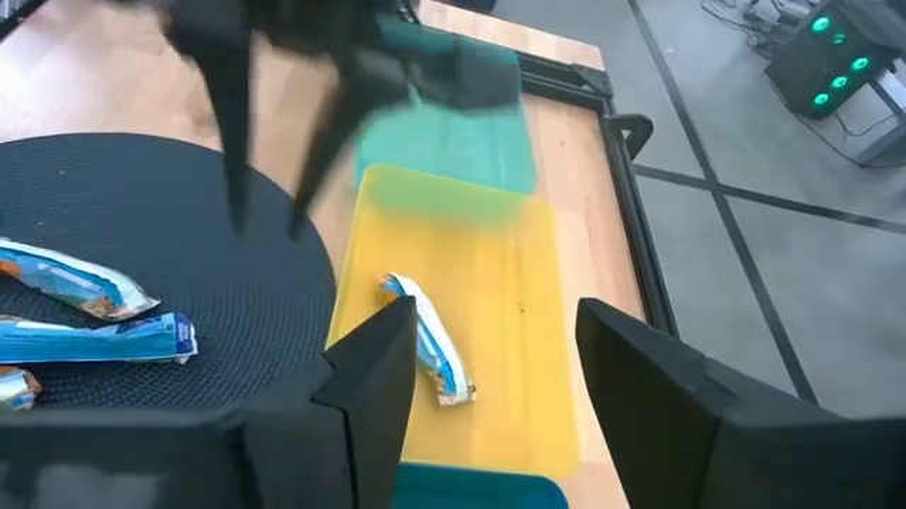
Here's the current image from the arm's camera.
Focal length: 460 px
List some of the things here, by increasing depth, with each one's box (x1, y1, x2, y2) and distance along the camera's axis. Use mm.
1. blue snack bar wrapper: [0, 314, 198, 363], 331 mm
2. blue snack bar wrapper: [0, 238, 160, 321], 335 mm
3. blue snack bar wrapper: [378, 273, 477, 406], 380 mm
4. round black placemat: [0, 134, 336, 407], 411 mm
5. yellow plastic tray: [328, 167, 578, 476], 463 mm
6. black metal frame: [399, 0, 678, 338], 653 mm
7. black electronic device: [764, 0, 899, 119], 2788 mm

